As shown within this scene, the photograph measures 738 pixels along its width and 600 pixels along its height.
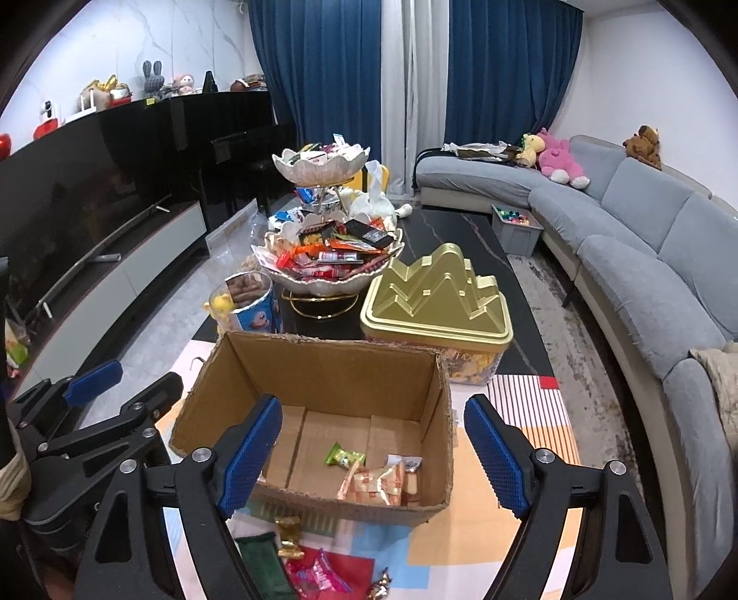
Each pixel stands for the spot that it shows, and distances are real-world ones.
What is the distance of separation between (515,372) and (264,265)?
1.511 feet

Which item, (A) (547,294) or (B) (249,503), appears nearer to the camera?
(B) (249,503)

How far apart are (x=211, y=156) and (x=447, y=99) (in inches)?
75.72

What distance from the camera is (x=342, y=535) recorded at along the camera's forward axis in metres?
0.252

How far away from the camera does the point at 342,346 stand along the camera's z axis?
0.274 metres

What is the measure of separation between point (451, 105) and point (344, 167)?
221.3 cm

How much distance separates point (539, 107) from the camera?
165.6cm

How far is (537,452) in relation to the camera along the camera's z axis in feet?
0.244

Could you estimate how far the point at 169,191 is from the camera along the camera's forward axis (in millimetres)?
1352

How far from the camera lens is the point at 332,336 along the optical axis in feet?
1.630

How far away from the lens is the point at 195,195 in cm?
139.2

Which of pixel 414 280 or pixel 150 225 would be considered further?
pixel 150 225

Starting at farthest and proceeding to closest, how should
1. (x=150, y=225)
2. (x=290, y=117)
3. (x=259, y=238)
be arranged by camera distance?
1. (x=290, y=117)
2. (x=150, y=225)
3. (x=259, y=238)

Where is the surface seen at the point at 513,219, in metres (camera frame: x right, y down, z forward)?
(0.856, -0.602, 1.516)

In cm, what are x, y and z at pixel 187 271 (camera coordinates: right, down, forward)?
(-117.0, -29.5, 150.0)

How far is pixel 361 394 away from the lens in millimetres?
325

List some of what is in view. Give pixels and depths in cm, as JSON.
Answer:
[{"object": "tiered snack bowl", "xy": [332, 259], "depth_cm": 47.0}, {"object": "gold tin", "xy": [433, 300], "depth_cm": 34.7}, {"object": "open cardboard box", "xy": [322, 416], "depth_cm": 36.5}, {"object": "green packet", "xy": [344, 458], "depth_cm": 31.3}]

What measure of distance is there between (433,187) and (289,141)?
140.9cm
